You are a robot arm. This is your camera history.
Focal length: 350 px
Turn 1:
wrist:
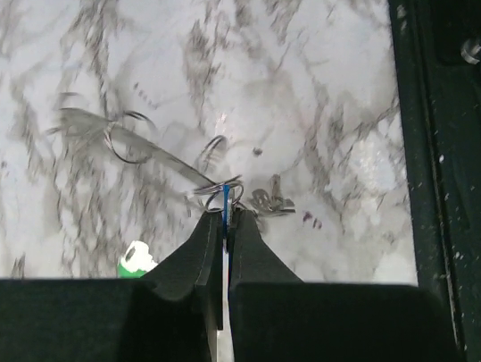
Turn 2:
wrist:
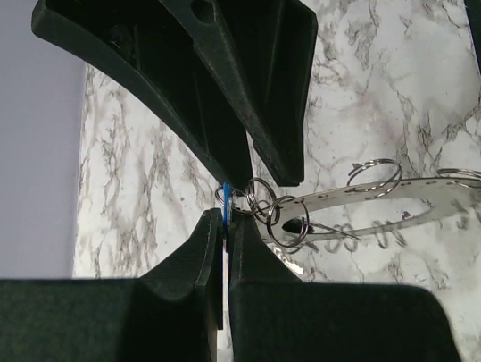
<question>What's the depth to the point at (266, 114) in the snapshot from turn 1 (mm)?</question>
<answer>355 mm.</answer>
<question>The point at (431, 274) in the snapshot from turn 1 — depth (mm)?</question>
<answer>303 mm.</answer>
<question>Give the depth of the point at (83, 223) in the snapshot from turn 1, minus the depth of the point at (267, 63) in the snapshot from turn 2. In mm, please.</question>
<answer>206 mm.</answer>
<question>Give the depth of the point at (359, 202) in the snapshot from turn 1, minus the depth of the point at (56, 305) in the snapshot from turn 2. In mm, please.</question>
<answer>290 mm.</answer>
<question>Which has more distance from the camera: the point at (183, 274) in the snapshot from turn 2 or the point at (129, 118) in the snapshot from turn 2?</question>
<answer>The point at (129, 118) in the snapshot from turn 2.</answer>
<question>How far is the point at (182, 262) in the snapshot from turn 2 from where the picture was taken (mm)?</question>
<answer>90 mm.</answer>
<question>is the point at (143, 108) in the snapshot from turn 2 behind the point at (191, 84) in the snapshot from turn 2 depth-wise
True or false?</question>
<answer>True.</answer>
